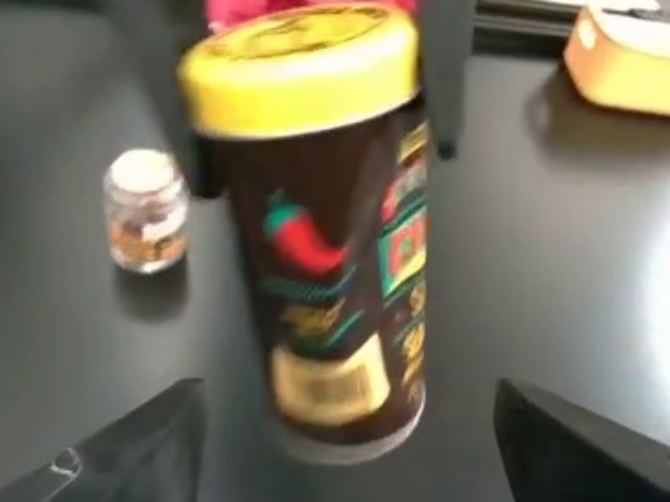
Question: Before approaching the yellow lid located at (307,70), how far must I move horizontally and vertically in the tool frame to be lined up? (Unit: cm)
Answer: Left: 1.1 cm; up: 6.0 cm.

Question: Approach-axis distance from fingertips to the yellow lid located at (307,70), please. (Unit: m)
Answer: 0.010 m.

